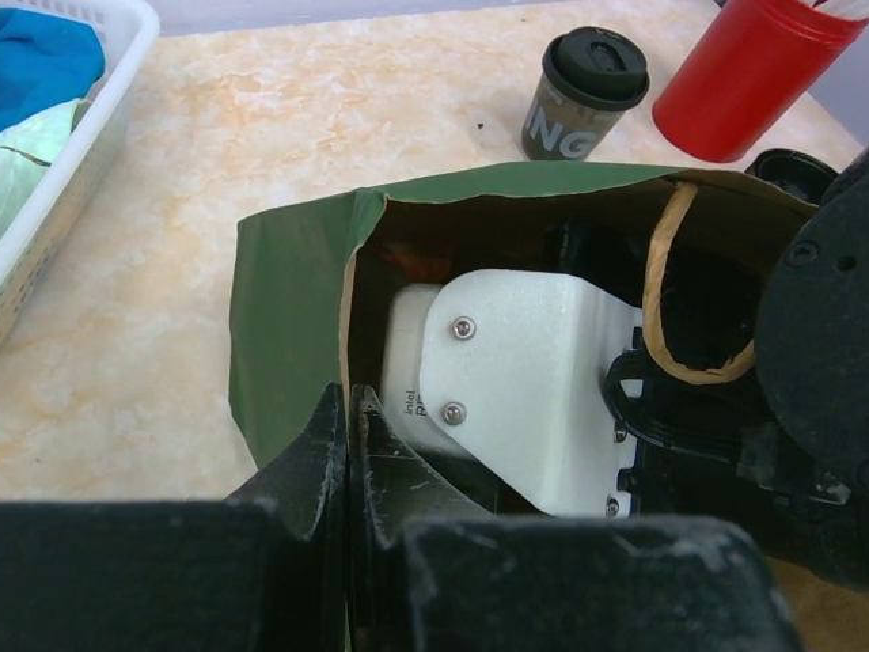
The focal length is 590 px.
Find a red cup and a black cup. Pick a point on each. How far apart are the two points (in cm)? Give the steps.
Red cup: at (770, 44), depth ≈ 49.5 cm
Black cup: at (594, 80), depth ≈ 45.5 cm
Difference in the image plane ≈ 17.5 cm
Depth difference = 49.5 - 45.5 = 4.0 cm
Total distance = √(difference in the image plane² + depth difference²) = √(17.5² + 4.0²) = 18.0 cm
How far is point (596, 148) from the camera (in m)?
0.579
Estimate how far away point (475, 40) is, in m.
0.641
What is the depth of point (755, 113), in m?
0.546
